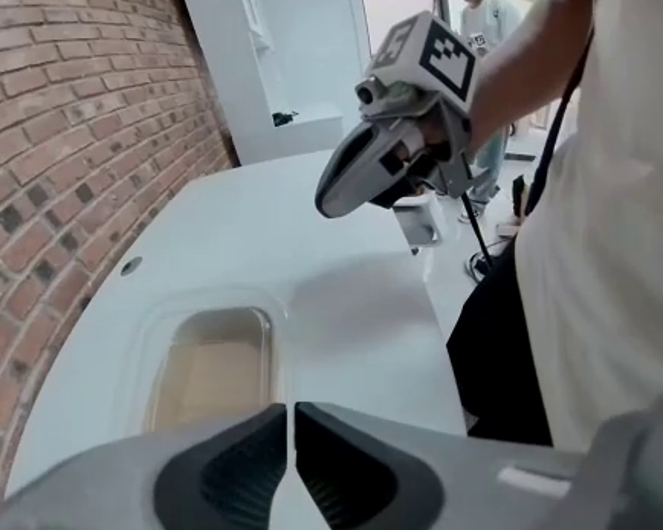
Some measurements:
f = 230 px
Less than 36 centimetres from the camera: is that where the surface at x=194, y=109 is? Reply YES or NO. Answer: NO
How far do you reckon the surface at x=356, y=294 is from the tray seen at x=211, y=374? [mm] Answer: 190 millimetres
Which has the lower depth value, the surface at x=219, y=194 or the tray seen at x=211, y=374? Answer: The tray seen at x=211, y=374
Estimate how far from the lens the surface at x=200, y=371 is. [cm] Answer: 20.6 centimetres
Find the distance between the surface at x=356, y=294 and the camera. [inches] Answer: 11.0 inches
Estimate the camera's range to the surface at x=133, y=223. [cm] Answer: 47.7 centimetres
